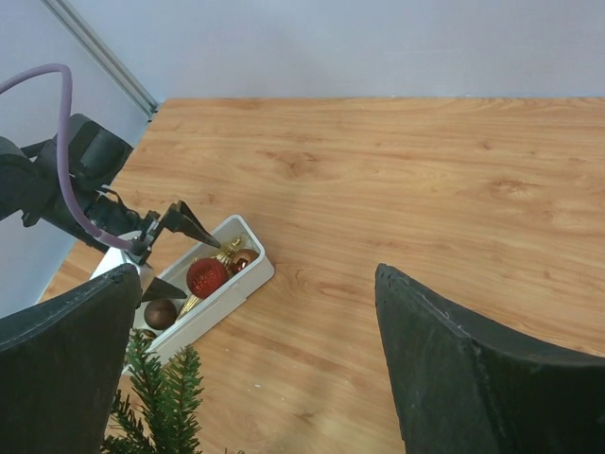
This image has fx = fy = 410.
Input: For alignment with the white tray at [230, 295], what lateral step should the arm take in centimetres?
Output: 4.8 cm left
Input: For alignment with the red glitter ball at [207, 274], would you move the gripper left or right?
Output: left
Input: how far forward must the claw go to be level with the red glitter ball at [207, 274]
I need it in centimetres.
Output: 21.9 cm
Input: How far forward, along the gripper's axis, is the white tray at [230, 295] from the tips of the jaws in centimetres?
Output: 20.1 cm
